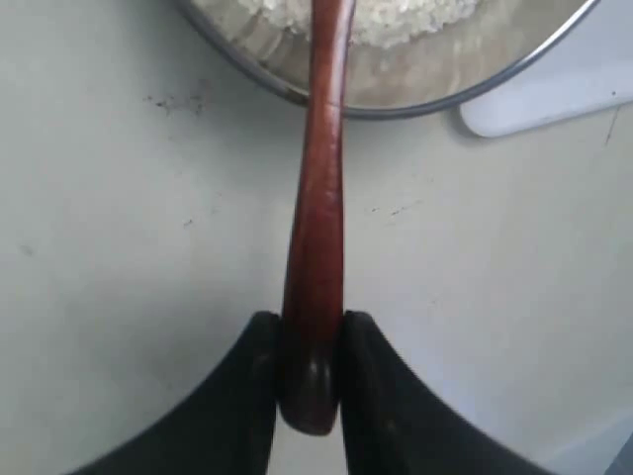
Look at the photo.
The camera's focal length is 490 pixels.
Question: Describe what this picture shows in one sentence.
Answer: A dark gripper grasps the end of a glossy reddish-brown handle that reaches over a metal bowl holding white, rice-like grains on a scuffed, pale surface.

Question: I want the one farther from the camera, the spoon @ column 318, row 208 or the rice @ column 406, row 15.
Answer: The rice.

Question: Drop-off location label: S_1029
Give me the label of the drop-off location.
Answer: The drop-off location label is S_1029.

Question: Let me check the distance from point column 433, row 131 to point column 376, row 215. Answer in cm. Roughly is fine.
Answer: Looks like 5 centimetres.

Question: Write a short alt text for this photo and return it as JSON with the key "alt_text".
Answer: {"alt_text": "A black gripper holding a reddish-brown utensil handle near a metal bowl of white grains on a pale surface"}

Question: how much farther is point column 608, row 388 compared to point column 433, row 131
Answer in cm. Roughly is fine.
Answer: Close to 37 centimetres.

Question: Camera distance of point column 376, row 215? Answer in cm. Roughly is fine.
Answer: Estimated at 24 centimetres.

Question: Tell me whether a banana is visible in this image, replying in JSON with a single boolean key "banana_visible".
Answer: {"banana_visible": false}

